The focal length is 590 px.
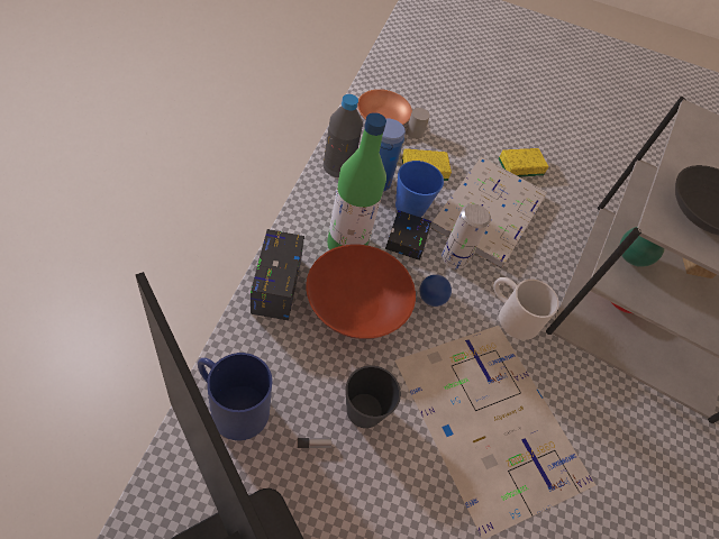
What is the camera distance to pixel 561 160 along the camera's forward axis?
1.33 meters

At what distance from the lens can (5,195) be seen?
209.3cm

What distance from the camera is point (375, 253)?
1.04 m

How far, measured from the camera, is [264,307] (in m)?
0.96

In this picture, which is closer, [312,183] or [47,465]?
[312,183]

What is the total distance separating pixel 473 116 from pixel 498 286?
505mm

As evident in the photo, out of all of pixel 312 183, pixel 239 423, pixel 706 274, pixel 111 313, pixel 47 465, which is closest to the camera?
pixel 239 423

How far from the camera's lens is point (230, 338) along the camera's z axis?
3.115ft

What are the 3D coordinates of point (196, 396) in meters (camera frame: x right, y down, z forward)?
(-0.134, 0.105, 0.481)

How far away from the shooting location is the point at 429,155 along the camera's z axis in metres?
1.23

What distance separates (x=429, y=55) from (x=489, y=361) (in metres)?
0.84

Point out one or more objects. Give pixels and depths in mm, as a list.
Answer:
- mug (238, 391): 897 mm
- box (276, 274): 945 mm
- battery (314, 442): 860 mm

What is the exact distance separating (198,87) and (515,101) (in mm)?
1631

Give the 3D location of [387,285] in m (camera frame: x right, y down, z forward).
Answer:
(0.049, 0.029, 1.038)

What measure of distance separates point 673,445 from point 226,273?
1494 mm

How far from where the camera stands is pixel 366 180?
914 millimetres

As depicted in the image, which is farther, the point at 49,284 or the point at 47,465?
the point at 49,284

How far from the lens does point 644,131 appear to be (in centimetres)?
143.8
